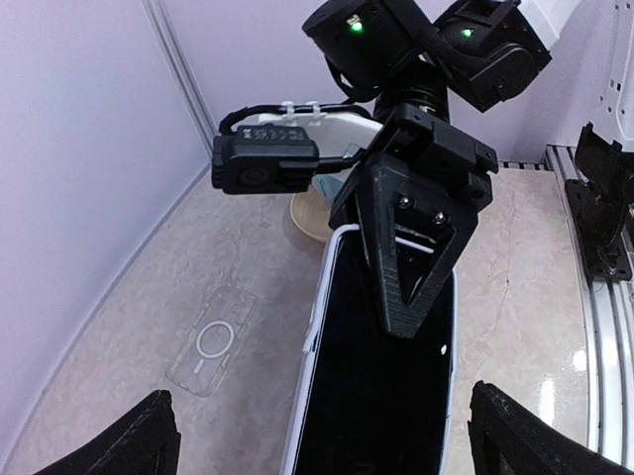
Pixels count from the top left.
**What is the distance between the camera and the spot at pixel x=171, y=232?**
about 622 millimeters

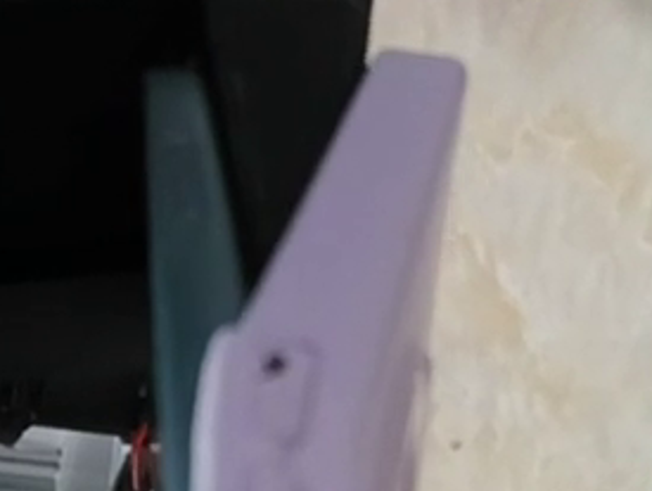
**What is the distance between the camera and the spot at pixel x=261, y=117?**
about 140 millimeters

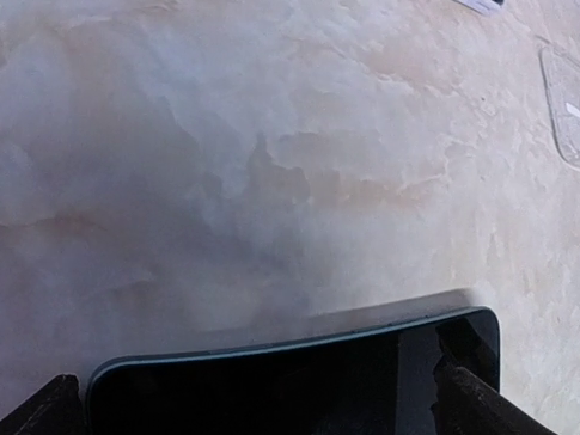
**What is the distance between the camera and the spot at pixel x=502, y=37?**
about 197 millimeters

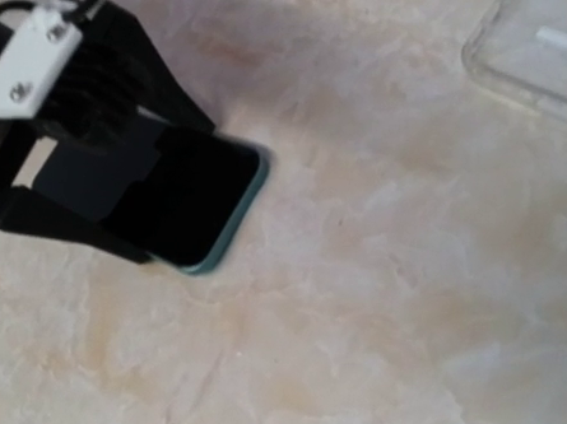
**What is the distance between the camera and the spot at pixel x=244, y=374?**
about 277 millimeters

